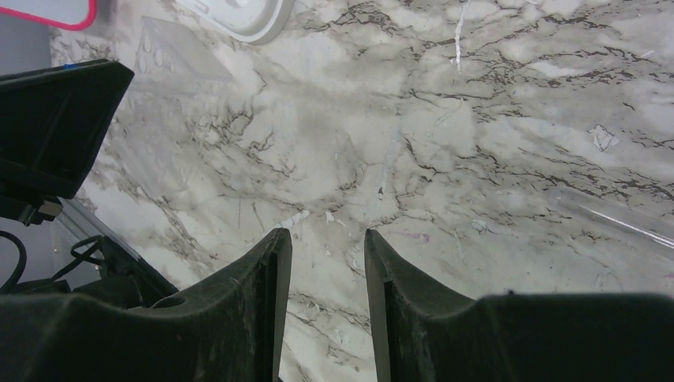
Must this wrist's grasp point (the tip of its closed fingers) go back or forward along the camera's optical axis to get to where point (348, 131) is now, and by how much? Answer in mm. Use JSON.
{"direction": "forward", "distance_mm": 73}

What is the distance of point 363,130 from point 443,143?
0.168ft

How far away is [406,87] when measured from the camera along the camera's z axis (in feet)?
0.640

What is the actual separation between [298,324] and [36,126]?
0.219m

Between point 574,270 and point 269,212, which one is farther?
point 269,212

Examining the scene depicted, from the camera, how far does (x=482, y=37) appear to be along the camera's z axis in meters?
0.169

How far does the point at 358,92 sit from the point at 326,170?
0.057m

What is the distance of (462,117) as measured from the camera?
0.182 metres

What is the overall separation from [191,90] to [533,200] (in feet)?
0.920

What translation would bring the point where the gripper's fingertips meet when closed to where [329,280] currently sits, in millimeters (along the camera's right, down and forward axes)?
(-2, 46, 107)

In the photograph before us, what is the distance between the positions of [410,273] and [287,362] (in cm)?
25.5

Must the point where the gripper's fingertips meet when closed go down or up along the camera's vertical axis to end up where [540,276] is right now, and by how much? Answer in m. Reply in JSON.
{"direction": "down", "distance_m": 0.024}

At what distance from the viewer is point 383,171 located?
0.214 meters

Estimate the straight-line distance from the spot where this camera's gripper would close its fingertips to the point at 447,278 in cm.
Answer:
9.4

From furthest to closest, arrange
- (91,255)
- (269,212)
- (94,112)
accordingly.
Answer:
(91,255) → (269,212) → (94,112)

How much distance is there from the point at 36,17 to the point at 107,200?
8.43 inches

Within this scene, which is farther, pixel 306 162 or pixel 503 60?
pixel 306 162

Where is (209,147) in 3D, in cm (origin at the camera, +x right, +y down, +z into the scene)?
(-11.5, -4.0, 30.6)

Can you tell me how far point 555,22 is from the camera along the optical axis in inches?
5.96

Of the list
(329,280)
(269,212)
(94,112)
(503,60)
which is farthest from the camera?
(269,212)

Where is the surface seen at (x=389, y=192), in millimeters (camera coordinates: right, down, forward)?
(31, 0, 215)

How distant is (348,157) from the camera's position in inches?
8.90

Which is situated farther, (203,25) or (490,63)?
(203,25)

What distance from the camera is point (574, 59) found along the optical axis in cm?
15.0

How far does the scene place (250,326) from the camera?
0.274 feet

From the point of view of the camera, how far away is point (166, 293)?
1.303 ft

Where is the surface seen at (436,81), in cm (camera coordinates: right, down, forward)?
(5.3, -6.0, 18.5)
